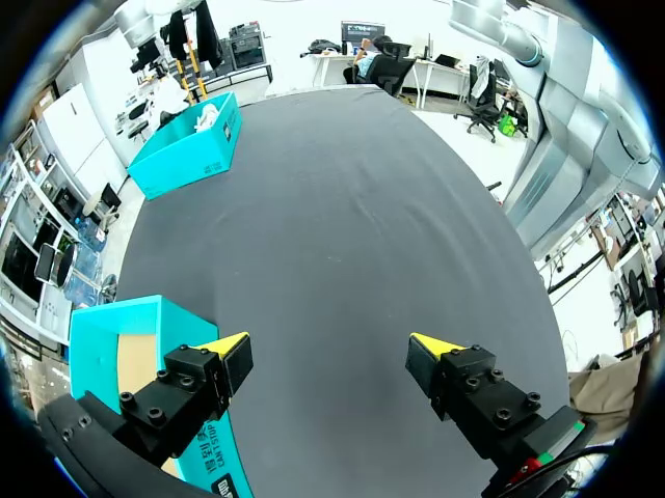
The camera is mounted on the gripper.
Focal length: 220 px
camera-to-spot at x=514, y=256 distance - 350 millimeters
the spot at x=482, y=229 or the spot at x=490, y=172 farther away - The spot at x=490, y=172
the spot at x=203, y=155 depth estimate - 448 millimeters
